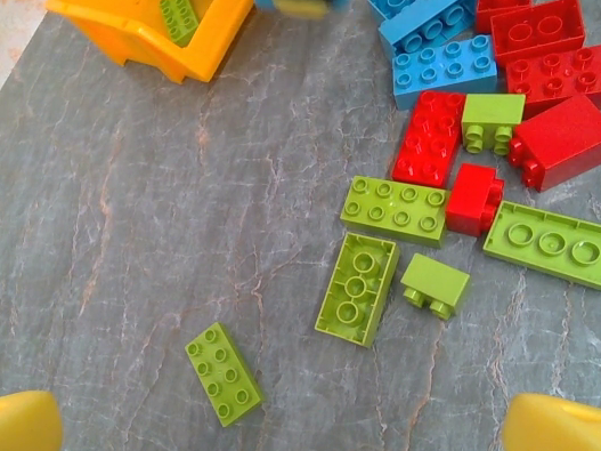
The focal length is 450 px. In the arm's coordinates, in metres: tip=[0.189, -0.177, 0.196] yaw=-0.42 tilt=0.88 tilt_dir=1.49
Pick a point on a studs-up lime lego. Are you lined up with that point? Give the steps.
Studs-up lime lego: pixel (396, 210)
Going straight down, the gripper lands at: (408, 413)
Error right in the picture ≈ 0.008 m, after correcting for the viewing angle (in raw pixels, the point is left of the landing spot)
Error up in the picture ≈ 0.117 m
Picture right, in the arm's axes = (cos(yaw), sin(yaw)) = (cos(-0.42), sin(-0.42)) = (0.913, -0.408)
Picture up, in the arm's axes = (-sin(yaw), cos(yaw)) = (0.408, 0.913)
Move = error right × picture right + error up × picture up = 0.008 × (0.913, -0.408) + 0.117 × (0.408, 0.913) = (0.055, 0.104) m
Target = tip + move = (0.189, -0.177) + (0.055, 0.104) = (0.244, -0.073) m
Distance to move = √(0.055² + 0.104²) = 0.118 m
Lined up (within 0.02 m)? 0.118 ≥ 0.02, so no
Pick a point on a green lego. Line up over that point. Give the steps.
Green lego: pixel (581, 251)
Going straight down, the gripper lands at: (408, 413)
Error right in the picture ≈ 0.100 m
Error up in the picture ≈ 0.080 m
Picture right, in the arm's axes = (cos(yaw), sin(yaw)) = (cos(-0.42), sin(-0.42)) = (0.913, -0.408)
Picture up, in the arm's axes = (-sin(yaw), cos(yaw)) = (0.408, 0.913)
Move = error right × picture right + error up × picture up = 0.100 × (0.913, -0.408) + 0.080 × (0.408, 0.913) = (0.124, 0.032) m
Target = tip + move = (0.189, -0.177) + (0.124, 0.032) = (0.313, -0.145) m
Distance to move = √(0.124² + 0.032²) = 0.128 m
Lined up before the move (within 0.02 m)? 0.128 ≥ 0.02, so no
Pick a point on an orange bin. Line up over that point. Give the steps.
Orange bin: pixel (119, 23)
Going straight down, the gripper lands at: (408, 413)
Error right in the picture ≈ -0.182 m
Error up in the picture ≈ 0.291 m
Picture right, in the arm's axes = (cos(yaw), sin(yaw)) = (cos(-0.42), sin(-0.42)) = (0.913, -0.408)
Picture up, in the arm's axes = (-sin(yaw), cos(yaw)) = (0.408, 0.913)
Move = error right × picture right + error up × picture up = -0.182 × (0.913, -0.408) + 0.291 × (0.408, 0.913) = (-0.047, 0.340) m
Target = tip + move = (0.189, -0.177) + (-0.047, 0.340) = (0.142, 0.163) m
Distance to move = √((-0.047)² + 0.340²) = 0.343 m
Lined up before the move (within 0.02 m)? 0.343 ≥ 0.02, so no
